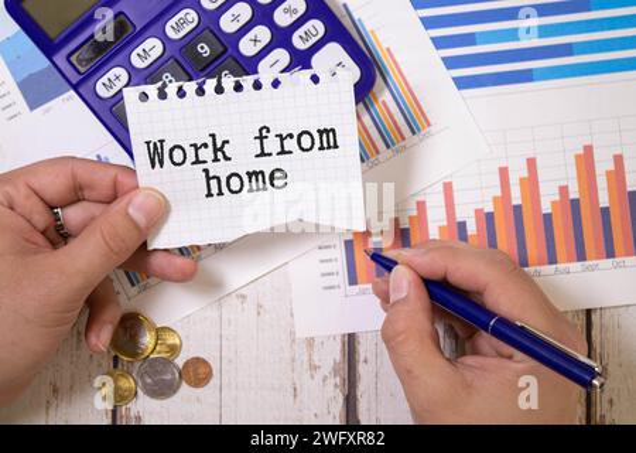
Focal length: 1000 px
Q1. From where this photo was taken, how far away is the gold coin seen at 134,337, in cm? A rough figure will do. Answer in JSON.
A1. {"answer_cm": 53}

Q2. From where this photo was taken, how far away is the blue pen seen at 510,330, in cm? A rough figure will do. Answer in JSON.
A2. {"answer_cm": 46}

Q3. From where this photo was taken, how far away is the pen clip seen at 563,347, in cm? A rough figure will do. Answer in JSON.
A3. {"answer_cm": 45}

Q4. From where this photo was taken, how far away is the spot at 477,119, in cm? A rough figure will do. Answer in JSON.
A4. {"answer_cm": 53}

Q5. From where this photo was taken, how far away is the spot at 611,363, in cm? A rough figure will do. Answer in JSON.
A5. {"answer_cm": 53}

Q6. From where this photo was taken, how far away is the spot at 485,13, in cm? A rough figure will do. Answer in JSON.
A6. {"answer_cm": 53}

